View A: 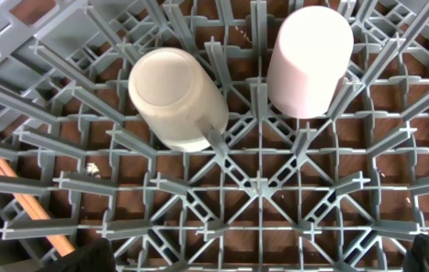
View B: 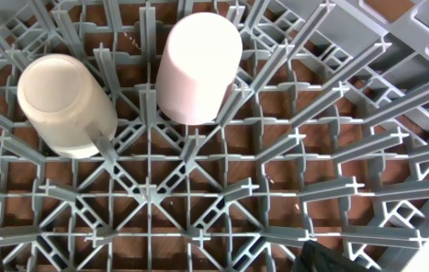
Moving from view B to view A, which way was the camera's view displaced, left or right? Left
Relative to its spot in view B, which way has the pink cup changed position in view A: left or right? Right
